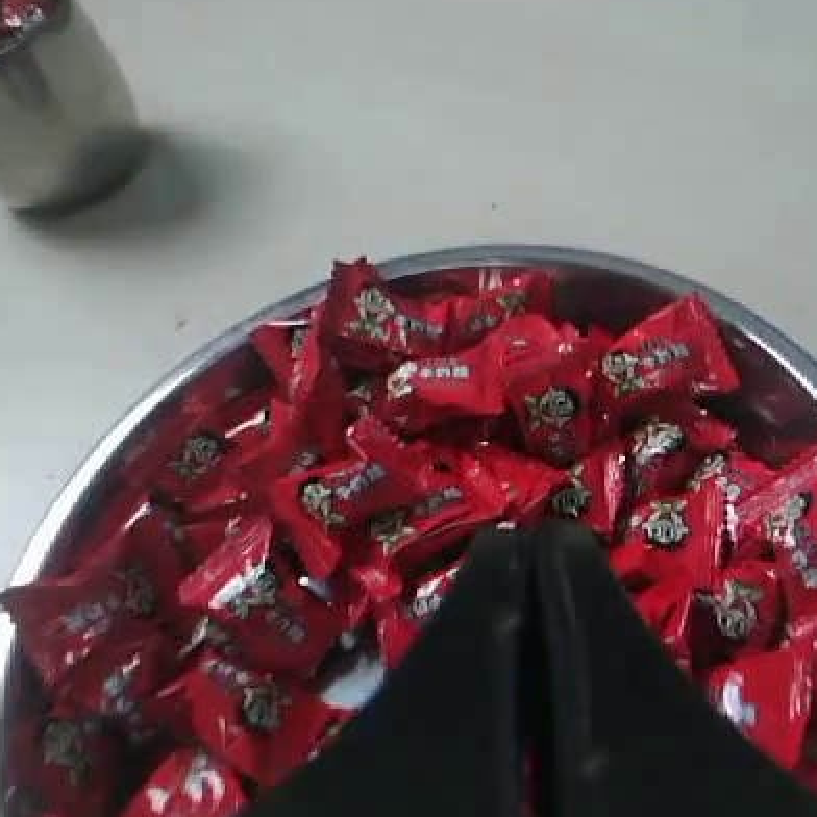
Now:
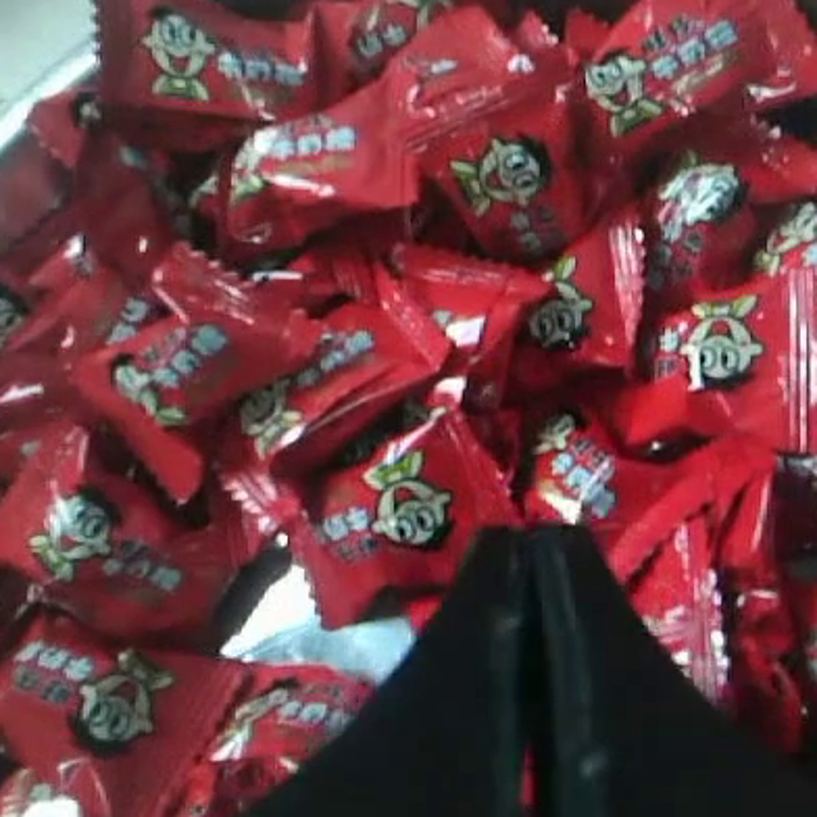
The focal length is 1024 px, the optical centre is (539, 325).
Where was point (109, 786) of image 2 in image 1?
[255, 754]
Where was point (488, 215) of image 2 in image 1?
[537, 431]
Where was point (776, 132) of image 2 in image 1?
[704, 412]
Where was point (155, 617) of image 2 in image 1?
[284, 659]
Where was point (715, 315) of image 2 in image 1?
[663, 508]
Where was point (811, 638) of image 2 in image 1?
[705, 690]
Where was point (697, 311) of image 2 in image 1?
[653, 505]
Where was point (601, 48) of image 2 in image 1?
[613, 347]
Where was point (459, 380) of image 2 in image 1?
[511, 523]
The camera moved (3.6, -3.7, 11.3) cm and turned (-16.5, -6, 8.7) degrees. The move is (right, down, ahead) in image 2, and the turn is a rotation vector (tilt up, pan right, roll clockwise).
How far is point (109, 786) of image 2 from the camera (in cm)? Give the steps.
Match in image 1: (255, 754)
Lens distortion: small
Corrected for the turn = (255, 754) rotated by (16.5, 6, -8.7) degrees = (425, 459)
Parallax in y = 459 - 786 = -327 px
Pixels from centre = 459 - 325 = 134 px
Depth = (focal length * move down - pixels from centre * move ahead) / parallax = (1024 * (-3.7) - 134 * 11.3) / (-327) = (-3788.8 - 1514.2) / (-327) = -5303 / (-327) = 16.2 cm
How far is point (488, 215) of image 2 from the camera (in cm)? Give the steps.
Match in image 1: (537, 431)
Lens distortion: small
Corrected for the turn = (537, 431) rotated by (16.5, 6, -8.7) degrees = (639, 125)
Parallax in x = 639 - 488 = 151 px
Pixels from centre = 639 - 539 = 100 px
Depth = (focal length * move right - pixels from centre * move ahead) / parallax = (1024 * 3.6 - 100 * 11.3) / 151 = (3686.4 - 1130) / 151 = 2556.4 / 151 = 16.9 cm
